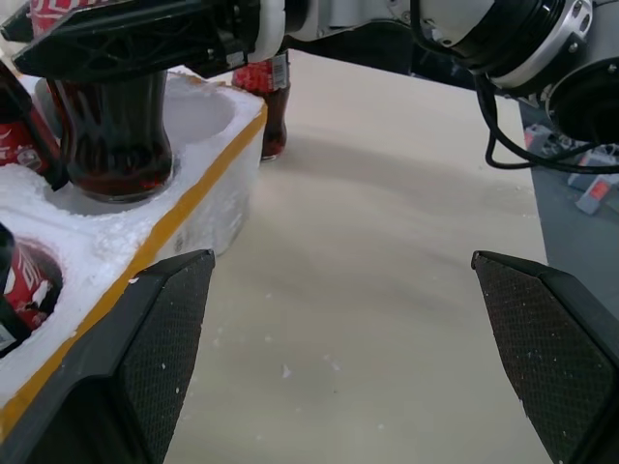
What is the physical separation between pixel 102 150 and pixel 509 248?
0.320m

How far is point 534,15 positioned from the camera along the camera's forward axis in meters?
0.206

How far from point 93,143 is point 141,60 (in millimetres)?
62

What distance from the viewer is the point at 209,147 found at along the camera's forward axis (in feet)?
0.754

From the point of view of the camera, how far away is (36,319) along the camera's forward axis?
0.145m

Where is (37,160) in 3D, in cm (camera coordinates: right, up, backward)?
(-14.9, 4.0, -20.9)

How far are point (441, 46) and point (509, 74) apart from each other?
0.150ft

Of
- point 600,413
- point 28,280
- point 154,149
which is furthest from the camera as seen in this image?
point 154,149

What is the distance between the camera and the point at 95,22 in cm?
12.6

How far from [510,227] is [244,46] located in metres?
0.301

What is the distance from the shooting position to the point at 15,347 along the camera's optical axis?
0.140 metres

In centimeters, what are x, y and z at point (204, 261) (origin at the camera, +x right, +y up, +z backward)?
(-2.6, -0.7, -9.6)

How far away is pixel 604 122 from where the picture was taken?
0.749 feet

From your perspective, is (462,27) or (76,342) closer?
(76,342)

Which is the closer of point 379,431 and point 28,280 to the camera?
point 28,280

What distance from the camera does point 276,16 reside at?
0.160 m

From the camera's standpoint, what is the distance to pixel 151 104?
0.586ft

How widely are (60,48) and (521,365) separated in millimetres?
166

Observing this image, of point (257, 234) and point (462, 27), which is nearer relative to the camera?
point (462, 27)

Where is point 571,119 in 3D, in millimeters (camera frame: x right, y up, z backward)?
(165, 72, -236)

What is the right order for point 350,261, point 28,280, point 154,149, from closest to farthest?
point 28,280 → point 154,149 → point 350,261

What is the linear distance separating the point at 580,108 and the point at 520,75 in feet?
0.135

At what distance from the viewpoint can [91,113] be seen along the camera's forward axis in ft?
0.549
